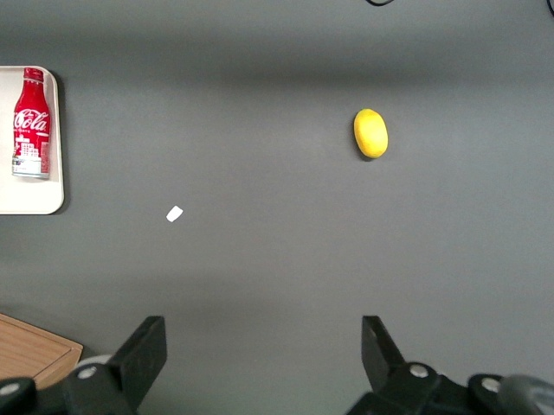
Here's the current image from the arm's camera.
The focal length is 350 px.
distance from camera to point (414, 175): 583 mm.
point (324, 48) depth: 560 mm.
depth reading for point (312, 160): 580 mm.
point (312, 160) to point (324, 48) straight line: 181 mm.
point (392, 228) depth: 595 mm.
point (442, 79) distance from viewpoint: 569 mm.
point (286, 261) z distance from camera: 599 mm.
